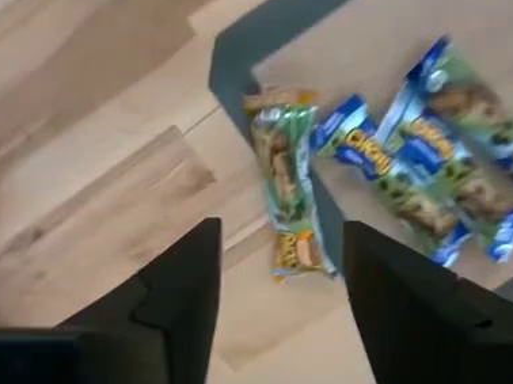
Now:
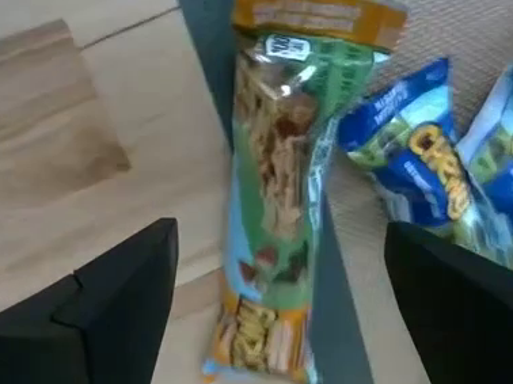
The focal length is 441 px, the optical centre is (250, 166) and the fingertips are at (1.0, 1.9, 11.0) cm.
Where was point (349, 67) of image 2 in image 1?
[299, 117]
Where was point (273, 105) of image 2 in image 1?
[268, 141]
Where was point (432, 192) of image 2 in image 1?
[365, 163]
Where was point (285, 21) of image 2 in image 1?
[266, 102]
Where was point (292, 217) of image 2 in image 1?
[289, 189]
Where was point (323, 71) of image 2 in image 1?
[287, 121]
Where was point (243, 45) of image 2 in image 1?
[251, 118]
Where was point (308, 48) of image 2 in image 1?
[279, 112]
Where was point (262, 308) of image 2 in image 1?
[290, 234]
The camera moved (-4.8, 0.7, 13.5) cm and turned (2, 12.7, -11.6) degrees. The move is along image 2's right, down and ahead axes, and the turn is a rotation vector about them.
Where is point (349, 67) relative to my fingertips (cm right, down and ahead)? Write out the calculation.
In image 1: (299, 117)
Lens distortion: small
Without the rotation = (299, 117) rotated by (-2, -12.7, 11.6) degrees = (209, 133)
Shift in x = 209 - 349 = -140 px
Pixels from centre = 209 - 250 = -41 px
Depth = (focal length * move right - pixels from centre * move ahead) / shift = (441 * (-4.8) - (-41) * 13.5) / (-140) = (-2116.8 - (-553.5)) / (-140) = -1563.3 / (-140) = 11.2 cm
Right of the camera = (x - centre x) * depth / focal length = (349 - 250) * 11.2 / 441 = 2.5 cm
Down from the camera = (y - centre y) * depth / focal length = (67 - 166) * 11.2 / 441 = -2.5 cm
From the fingertips = (right, down, depth) - fingertips = (2.5, -2.5, 11.2) - (1.0, 1.9, 11.0) = (1.5, -4.4, 0.2) cm
If I closed now, would that point be between the fingertips? no
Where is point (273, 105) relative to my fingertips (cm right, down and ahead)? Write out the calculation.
In image 1: (268, 141)
Lens distortion: small
Without the rotation = (268, 141) rotated by (-2, -12.7, 11.6) degrees = (173, 150)
Shift in x = 173 - 273 = -100 px
Pixels from centre = 173 - 250 = -77 px
Depth = (focal length * move right - pixels from centre * move ahead) / shift = (441 * (-4.8) - (-77) * 13.5) / (-100) = (-2116.8 - (-1039.5)) / (-100) = -1077.3 / (-100) = 10.8 cm
Right of the camera = (x - centre x) * depth / focal length = (273 - 250) * 10.8 / 441 = 0.6 cm
Down from the camera = (y - centre y) * depth / focal length = (105 - 166) * 10.8 / 441 = -1.5 cm
From the fingertips = (right, down, depth) - fingertips = (0.6, -1.5, 10.8) - (1.0, 1.9, 11.0) = (-0.4, -3.4, -0.2) cm
If I closed now, would that point be between the fingertips? no
